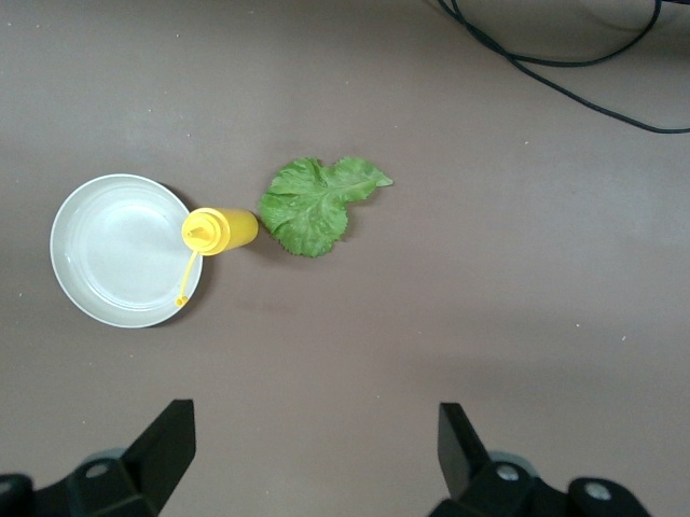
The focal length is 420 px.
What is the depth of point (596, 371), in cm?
56.0
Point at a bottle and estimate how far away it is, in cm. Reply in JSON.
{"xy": [221, 227], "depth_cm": 40.8}
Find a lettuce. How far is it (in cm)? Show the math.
Location: (313, 205)
Edges: (277, 240), (352, 157)
Size in the image = √((352 - 277)² + (240 - 157)²) = 112 px
True size ≈ 14.4 cm
Depth = focal length × true size / size in the image = 420 × 14.4 / 112 = 54.0 cm
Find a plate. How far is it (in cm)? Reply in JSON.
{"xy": [109, 252], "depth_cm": 55.2}
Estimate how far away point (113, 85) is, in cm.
53.4
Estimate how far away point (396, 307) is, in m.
0.56
